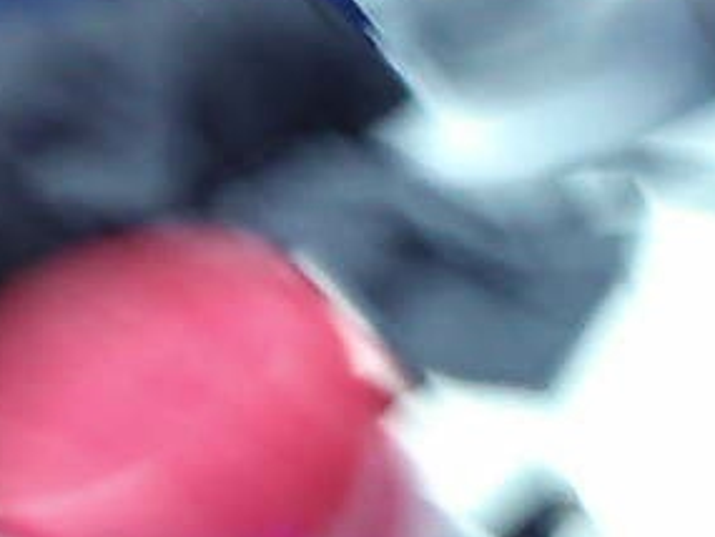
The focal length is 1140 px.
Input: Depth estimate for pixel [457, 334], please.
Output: 42.4 centimeters
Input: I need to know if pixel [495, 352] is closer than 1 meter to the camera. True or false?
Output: True
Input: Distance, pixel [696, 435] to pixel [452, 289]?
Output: 11.5 centimeters
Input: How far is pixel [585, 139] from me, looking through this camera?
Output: 54.1 centimeters
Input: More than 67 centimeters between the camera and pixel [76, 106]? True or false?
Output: False
